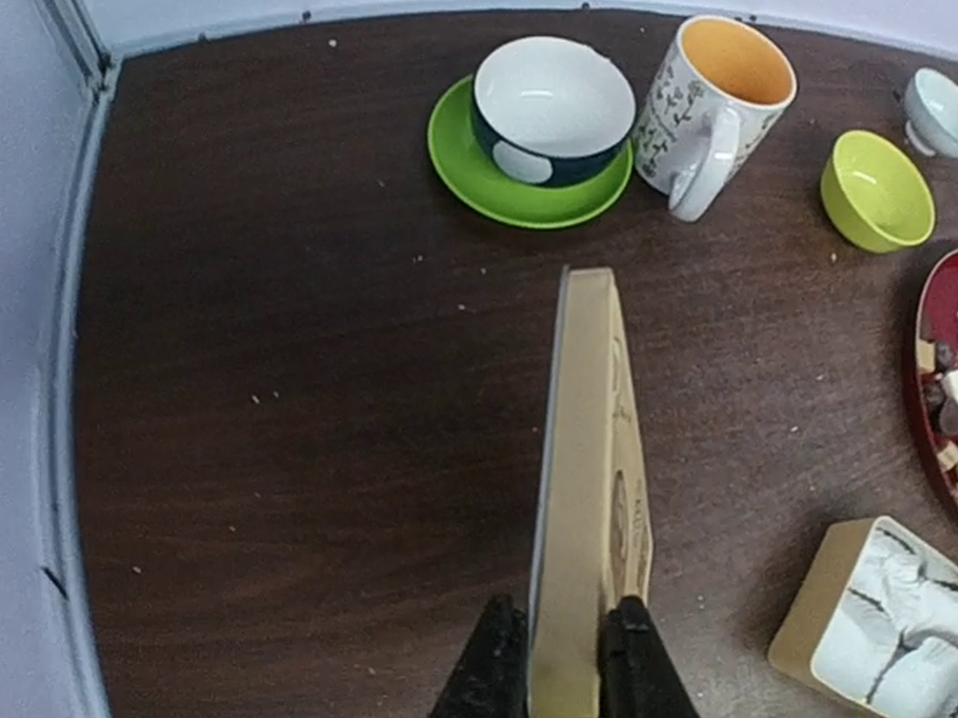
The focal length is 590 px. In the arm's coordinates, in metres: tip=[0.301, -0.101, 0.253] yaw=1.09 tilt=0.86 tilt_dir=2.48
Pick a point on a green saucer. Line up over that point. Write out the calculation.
Green saucer: pixel (520, 206)
Where the gripper would land: (563, 623)
Offset right in the image ≈ 0.017 m (measured parallel to the ground, though from here the point appears left of the landing spot)
Offset up in the image ≈ 0.245 m
Image right, in the arm's axes = (cos(yaw), sin(yaw)) = (cos(1.09), sin(1.09)) = (0.462, 0.887)
Image up, in the arm's axes = (-sin(yaw), cos(yaw)) = (-0.887, 0.462)
Move = offset right × image right + offset up × image up = 0.017 × (0.462, 0.887) + 0.245 × (-0.887, 0.462) = (-0.209, 0.128) m
New position = tip + move = (0.301, -0.101) + (-0.209, 0.128) = (0.092, 0.027) m
Length of the move = √((-0.209)² + 0.128²) = 0.245 m
Lined up already (within 0.02 m)? 0.245 ≥ 0.02, so no
